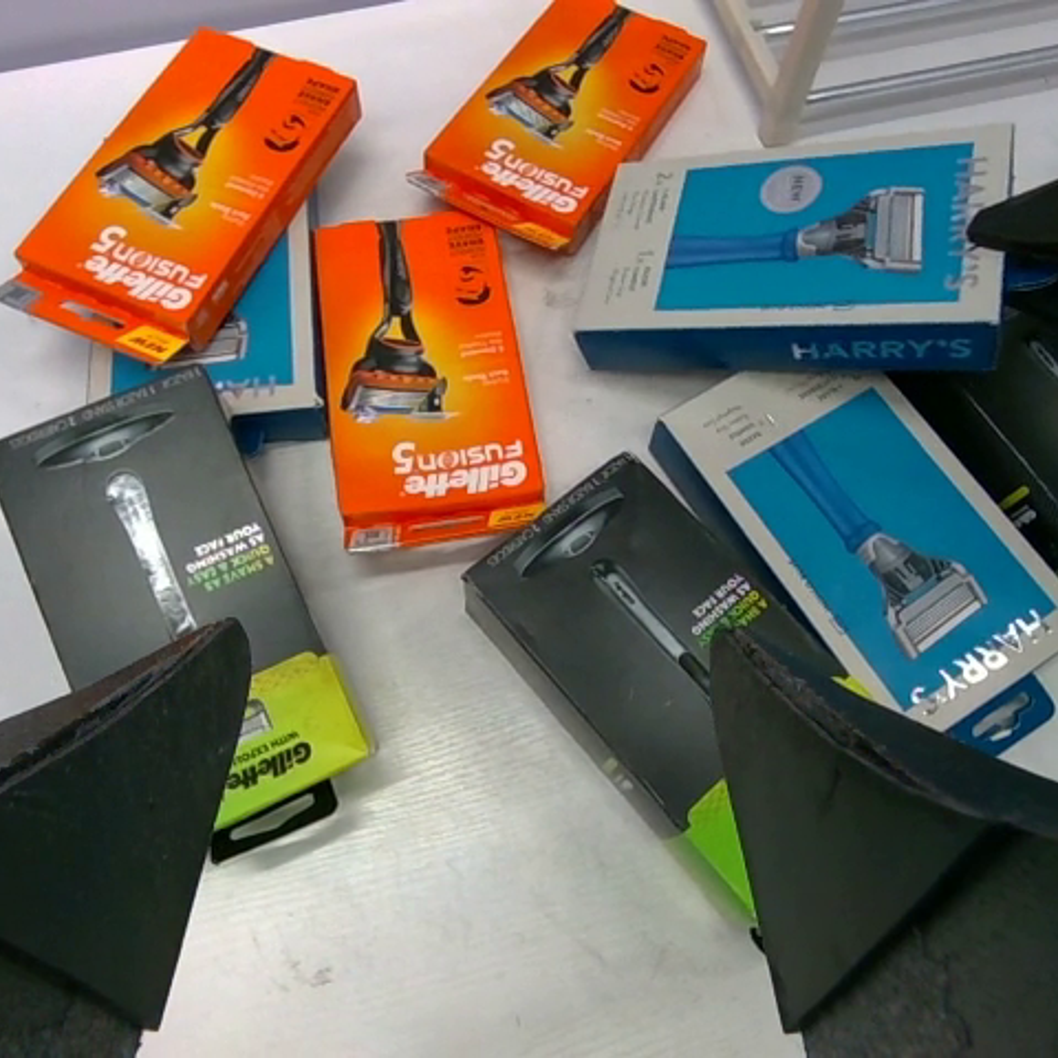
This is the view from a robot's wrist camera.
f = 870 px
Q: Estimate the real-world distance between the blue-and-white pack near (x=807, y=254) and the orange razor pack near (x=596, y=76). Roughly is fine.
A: 19 centimeters
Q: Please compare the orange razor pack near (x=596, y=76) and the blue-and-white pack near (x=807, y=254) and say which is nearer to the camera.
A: The blue-and-white pack
